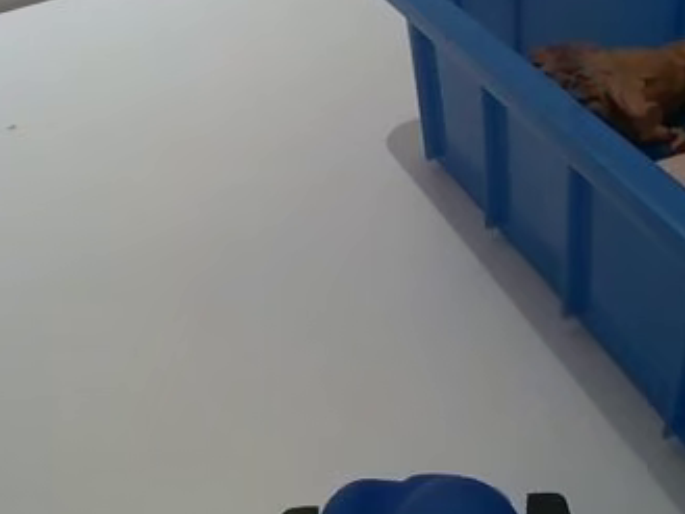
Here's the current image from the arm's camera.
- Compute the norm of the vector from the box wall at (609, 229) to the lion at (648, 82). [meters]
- About 0.099 m.
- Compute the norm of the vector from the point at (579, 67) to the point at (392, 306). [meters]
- About 0.103 m.
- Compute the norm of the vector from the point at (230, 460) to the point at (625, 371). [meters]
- About 0.107 m.
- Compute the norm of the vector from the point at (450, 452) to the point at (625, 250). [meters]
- About 0.065 m.
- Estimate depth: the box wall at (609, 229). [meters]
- About 0.192 m.
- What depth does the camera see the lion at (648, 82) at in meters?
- About 0.266 m.
